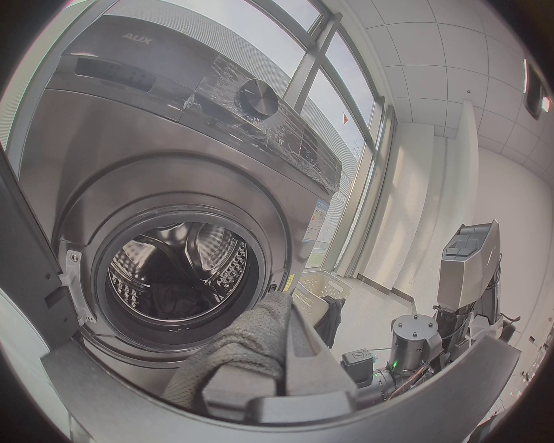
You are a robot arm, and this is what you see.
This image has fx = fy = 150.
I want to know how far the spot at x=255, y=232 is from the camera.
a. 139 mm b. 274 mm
b

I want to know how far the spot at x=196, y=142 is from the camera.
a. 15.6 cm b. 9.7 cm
a

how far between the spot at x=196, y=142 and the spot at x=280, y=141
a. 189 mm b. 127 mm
b

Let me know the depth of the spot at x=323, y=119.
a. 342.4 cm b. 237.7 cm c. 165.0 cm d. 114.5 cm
d

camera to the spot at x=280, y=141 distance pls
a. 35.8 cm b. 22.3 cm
b

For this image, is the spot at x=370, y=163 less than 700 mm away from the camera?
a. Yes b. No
b

